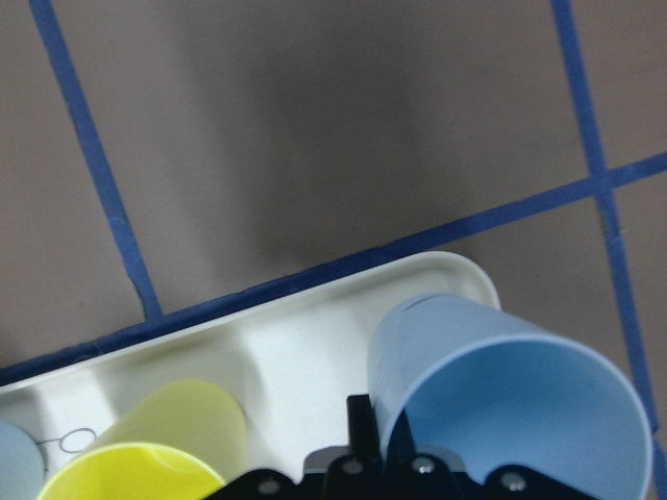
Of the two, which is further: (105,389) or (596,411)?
(105,389)

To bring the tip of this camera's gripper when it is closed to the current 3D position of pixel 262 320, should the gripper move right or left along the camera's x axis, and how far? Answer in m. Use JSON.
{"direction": "left", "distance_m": 0.050}

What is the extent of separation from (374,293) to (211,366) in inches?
3.61

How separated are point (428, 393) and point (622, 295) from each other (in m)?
0.136

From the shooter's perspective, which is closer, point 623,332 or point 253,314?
point 253,314

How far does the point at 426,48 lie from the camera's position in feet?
0.780

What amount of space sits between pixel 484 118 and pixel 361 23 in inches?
3.02

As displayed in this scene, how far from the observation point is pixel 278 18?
9.06 inches

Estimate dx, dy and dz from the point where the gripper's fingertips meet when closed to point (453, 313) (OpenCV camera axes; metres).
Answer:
(0.029, -0.036, 0.012)

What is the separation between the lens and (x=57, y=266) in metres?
0.238

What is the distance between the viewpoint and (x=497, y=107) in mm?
245

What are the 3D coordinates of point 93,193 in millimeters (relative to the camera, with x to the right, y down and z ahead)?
(-118, -29, 235)

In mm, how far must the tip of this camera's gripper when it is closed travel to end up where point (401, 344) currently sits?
28

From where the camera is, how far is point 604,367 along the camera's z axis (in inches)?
5.76

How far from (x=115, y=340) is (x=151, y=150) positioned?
0.097 meters

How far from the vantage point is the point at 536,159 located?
0.250 meters

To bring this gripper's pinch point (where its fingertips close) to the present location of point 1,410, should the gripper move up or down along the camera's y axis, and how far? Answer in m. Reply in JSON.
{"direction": "down", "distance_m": 0.022}

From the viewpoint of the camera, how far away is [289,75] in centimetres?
23.4

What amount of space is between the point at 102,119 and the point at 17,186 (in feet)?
0.173

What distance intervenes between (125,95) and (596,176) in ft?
0.790

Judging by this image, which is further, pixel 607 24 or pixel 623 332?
pixel 623 332

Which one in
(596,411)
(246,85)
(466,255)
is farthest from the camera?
(466,255)

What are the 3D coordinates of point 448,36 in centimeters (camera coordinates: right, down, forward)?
(5.5, -10.6, 23.8)

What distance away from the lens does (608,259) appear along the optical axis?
261 millimetres

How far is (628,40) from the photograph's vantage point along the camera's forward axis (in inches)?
9.64

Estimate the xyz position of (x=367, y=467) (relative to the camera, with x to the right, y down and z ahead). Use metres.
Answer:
(0.007, 0.050, 0.113)

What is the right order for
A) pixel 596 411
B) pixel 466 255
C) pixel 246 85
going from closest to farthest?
pixel 596 411, pixel 246 85, pixel 466 255
